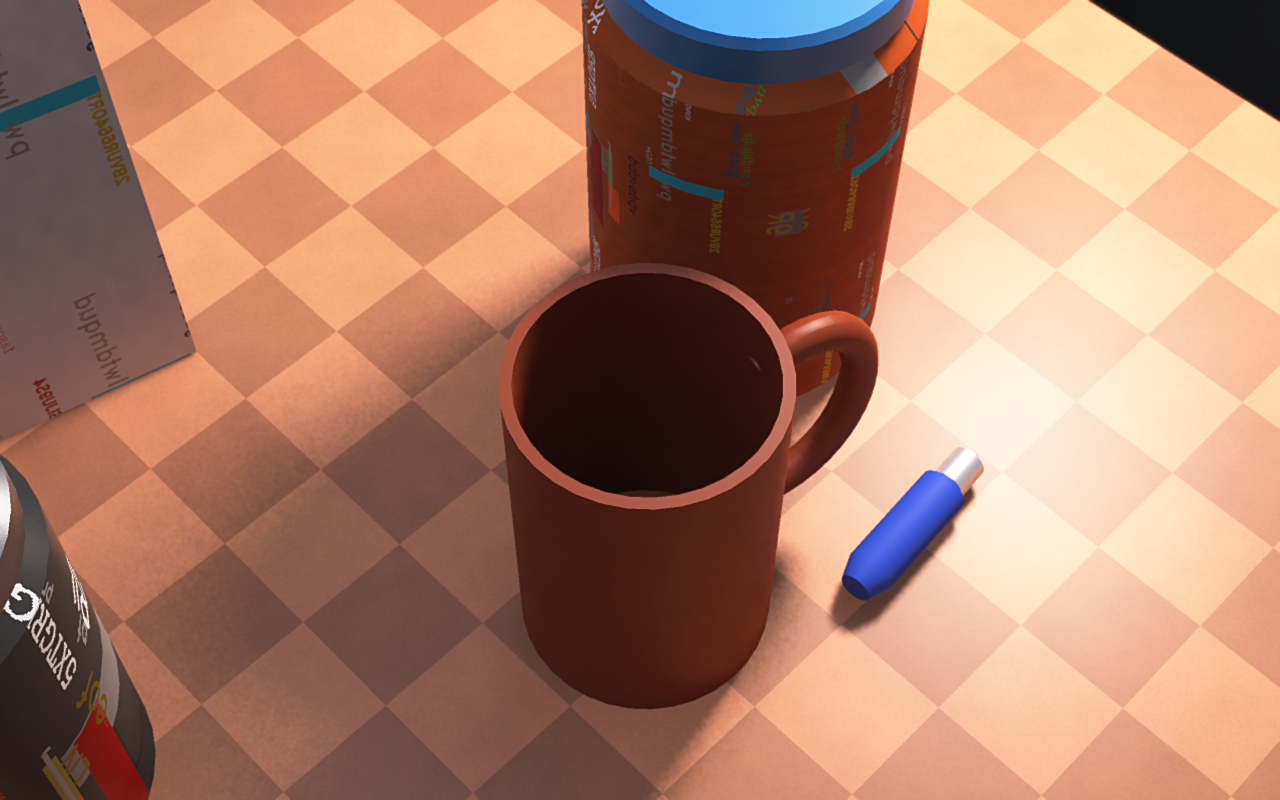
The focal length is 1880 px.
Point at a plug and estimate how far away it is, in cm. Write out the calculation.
Pixel: (911, 525)
Endpoints: (894, 506), (932, 540)
Apparent size = √((932 - 894)² + (540 - 506)²) = 51 px
Real size ≈ 1.4 cm
Distance from the camera = focal length × real size / apparent size = 1880 × 1.4 / 51 = 51.6 cm
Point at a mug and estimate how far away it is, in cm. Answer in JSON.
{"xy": [654, 426], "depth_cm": 50.5}
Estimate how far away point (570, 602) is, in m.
0.461
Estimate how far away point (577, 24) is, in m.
0.641
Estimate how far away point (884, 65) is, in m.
0.450
